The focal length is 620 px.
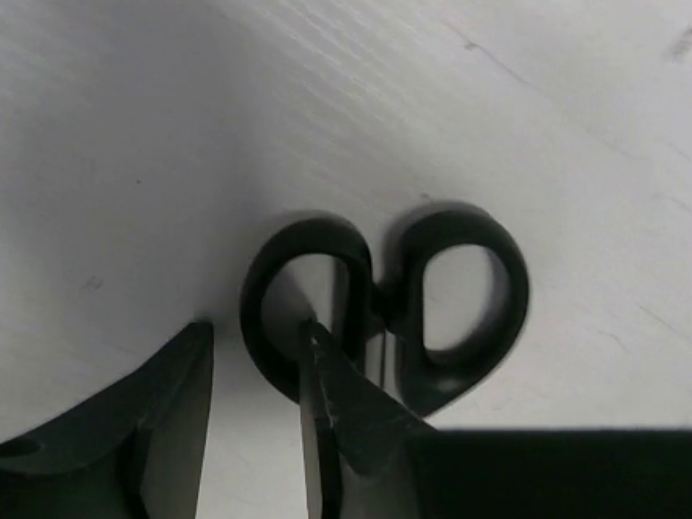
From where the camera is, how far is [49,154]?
4.51 inches

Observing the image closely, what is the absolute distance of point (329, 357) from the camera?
0.377 ft

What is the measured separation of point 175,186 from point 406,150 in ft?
0.153

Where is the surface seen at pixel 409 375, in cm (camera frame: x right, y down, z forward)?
(1.5, 2.8, 15.4)

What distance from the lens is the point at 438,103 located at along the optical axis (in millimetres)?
119

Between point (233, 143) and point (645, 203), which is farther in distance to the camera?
point (645, 203)

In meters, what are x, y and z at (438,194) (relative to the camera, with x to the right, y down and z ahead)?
(0.019, -0.013, 0.131)

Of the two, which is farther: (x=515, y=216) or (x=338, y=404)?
(x=515, y=216)

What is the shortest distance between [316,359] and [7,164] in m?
0.071

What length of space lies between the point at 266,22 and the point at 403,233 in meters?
0.053

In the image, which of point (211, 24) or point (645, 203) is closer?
point (211, 24)

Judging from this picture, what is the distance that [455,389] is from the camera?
15.8 centimetres

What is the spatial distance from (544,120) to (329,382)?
66 mm

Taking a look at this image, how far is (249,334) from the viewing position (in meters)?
0.142

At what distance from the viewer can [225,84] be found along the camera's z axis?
0.111 m

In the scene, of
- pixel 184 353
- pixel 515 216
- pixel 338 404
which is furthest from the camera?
pixel 515 216

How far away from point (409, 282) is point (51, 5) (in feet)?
0.286

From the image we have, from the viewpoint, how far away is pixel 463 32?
4.38 inches

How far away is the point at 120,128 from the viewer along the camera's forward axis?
0.113m

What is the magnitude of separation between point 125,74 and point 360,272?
0.201ft

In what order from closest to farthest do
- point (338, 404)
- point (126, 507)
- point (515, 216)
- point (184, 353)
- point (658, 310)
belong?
point (126, 507) < point (338, 404) < point (184, 353) < point (515, 216) < point (658, 310)

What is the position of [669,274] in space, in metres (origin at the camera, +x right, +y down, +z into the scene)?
(0.075, 0.004, 0.153)

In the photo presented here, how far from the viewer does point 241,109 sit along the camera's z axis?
0.375 ft
